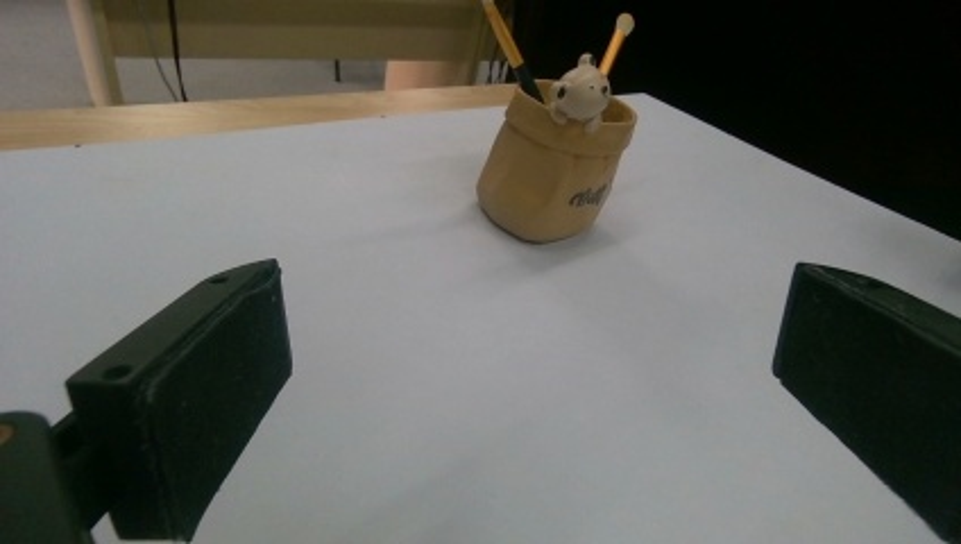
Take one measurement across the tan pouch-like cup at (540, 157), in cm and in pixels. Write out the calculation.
True size ≈ 7.2 cm
Endpoints: (496, 141), (610, 184)
Apparent size = √((610 − 496)² + (184 − 141)²) = 122 px
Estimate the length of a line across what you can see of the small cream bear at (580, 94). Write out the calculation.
True size ≈ 2.5 cm
Endpoints: (562, 78), (599, 112)
Apparent size = √((599 − 562)² + (112 − 78)²) = 50 px
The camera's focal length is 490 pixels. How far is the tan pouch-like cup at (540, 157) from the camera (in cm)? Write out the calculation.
Distance from the camera = focal length × true size / apparent size = 490 × 7.2 / 122 = 28.9 cm
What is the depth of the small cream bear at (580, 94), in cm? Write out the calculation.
Distance from the camera = focal length × true size / apparent size = 490 × 2.5 / 50 = 24.5 cm
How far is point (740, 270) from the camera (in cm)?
32.8
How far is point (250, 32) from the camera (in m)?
1.349
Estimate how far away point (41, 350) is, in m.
0.172
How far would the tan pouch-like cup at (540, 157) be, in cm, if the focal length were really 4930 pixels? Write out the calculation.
Distance from the camera = focal length × true size / apparent size = 4930 × 7.2 / 122 = 291.0 cm
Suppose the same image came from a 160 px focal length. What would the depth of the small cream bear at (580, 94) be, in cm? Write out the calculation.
Distance from the camera = focal length × true size / apparent size = 160 × 2.5 / 50 = 8.0 cm
